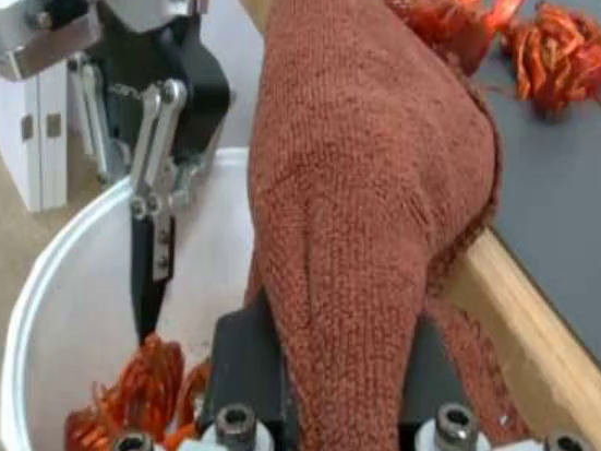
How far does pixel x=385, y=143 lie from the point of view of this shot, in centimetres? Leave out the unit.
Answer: 12.7
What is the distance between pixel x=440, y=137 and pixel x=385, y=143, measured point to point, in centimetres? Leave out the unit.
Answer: 2.7
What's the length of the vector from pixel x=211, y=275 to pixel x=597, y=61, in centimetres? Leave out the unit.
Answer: 24.0
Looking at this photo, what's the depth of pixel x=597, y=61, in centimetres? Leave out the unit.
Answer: 32.2
